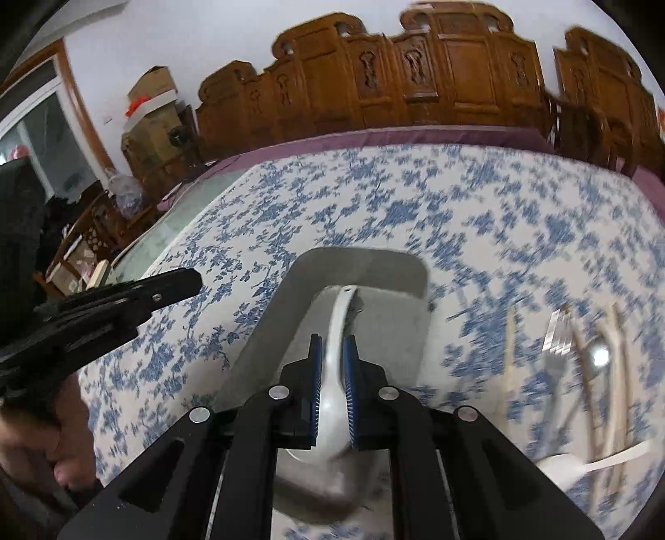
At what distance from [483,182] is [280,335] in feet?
1.229

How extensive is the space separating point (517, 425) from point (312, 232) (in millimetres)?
334

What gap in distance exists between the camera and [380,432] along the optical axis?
6.6cm

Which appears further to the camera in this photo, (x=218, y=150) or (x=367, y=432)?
(x=218, y=150)

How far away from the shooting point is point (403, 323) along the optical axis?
221 millimetres

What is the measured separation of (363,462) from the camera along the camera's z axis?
0.151m

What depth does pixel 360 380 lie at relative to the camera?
0.292 ft

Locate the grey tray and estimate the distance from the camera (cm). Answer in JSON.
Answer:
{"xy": [270, 324], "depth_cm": 21.3}

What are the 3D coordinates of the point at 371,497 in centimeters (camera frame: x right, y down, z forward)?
(2.8, 15.2, 13.0)

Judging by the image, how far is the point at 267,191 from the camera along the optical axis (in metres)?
0.524

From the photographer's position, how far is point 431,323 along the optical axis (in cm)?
21.5

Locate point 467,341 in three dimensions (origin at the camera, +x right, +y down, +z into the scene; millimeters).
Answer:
(116, 52, 191)

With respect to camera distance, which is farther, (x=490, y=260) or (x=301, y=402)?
(x=490, y=260)

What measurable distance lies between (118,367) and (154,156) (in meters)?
1.726

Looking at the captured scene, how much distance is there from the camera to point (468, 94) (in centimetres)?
75.9

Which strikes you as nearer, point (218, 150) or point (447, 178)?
point (447, 178)

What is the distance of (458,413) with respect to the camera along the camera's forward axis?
66 mm

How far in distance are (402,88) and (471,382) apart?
3.933 ft

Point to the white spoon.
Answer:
(339, 332)
